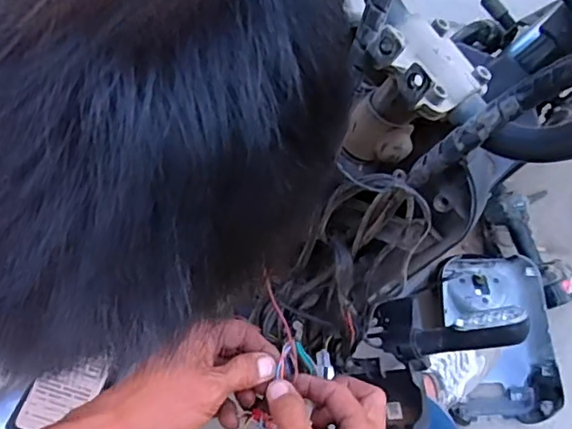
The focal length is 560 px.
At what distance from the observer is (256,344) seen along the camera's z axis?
17.11 inches

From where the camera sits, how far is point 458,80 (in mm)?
318

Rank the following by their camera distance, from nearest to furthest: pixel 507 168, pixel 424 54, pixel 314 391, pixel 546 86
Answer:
1. pixel 546 86
2. pixel 424 54
3. pixel 314 391
4. pixel 507 168

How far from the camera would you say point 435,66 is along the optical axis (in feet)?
1.047

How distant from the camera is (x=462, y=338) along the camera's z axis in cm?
45.6

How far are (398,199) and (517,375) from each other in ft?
2.601

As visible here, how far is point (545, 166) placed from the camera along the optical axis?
124.7 cm

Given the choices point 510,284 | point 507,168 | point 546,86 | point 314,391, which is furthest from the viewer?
point 510,284

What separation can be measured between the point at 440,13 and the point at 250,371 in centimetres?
132.6

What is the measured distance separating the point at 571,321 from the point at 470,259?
0.806 ft

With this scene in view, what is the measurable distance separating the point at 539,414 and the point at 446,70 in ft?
2.815

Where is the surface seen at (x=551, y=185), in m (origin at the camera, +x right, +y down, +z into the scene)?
(0.583, -0.064, 1.234)

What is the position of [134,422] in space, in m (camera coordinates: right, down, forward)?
(-0.098, 0.134, 0.355)

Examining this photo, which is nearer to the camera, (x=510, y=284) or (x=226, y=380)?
(x=226, y=380)

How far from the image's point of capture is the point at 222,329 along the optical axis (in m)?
0.421

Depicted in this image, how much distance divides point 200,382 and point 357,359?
192mm

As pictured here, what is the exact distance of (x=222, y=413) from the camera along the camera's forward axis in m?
0.422

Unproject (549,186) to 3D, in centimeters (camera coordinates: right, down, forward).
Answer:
(57.6, -6.2, 123.2)

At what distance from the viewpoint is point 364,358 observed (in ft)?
1.695

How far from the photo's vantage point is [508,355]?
40.00 inches

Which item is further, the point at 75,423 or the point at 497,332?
the point at 497,332

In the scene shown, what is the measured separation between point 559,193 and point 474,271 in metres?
0.333
